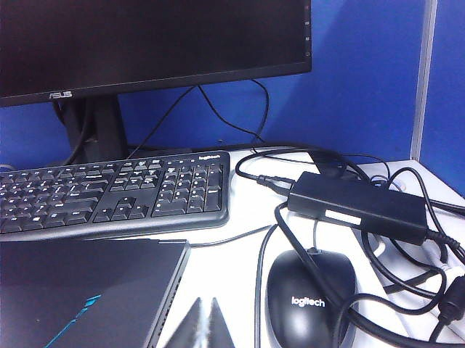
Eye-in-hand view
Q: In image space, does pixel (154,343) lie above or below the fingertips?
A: below
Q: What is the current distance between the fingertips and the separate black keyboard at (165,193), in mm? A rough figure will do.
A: 303
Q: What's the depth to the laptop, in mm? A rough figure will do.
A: 256
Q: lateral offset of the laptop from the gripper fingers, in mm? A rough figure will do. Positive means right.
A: -114
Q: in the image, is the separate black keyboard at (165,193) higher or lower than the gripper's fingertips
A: higher
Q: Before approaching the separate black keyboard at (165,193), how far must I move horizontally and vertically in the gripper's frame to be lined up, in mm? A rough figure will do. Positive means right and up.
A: -81, -143
